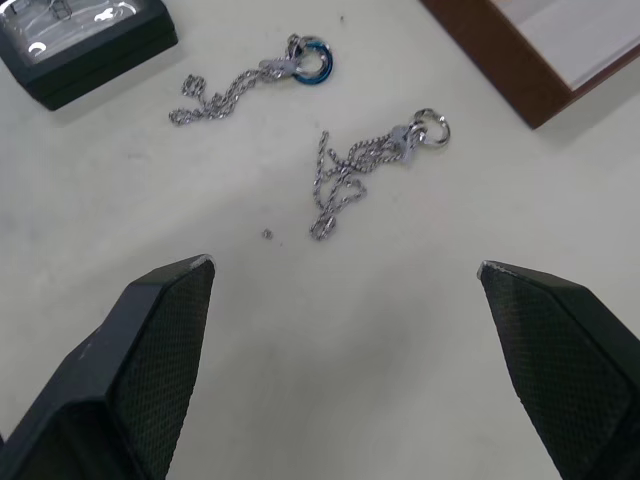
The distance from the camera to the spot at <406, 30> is 191 mm.
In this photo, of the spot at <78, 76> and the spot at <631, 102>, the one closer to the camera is the spot at <78, 76>.
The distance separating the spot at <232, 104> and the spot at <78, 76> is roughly 63 mm.
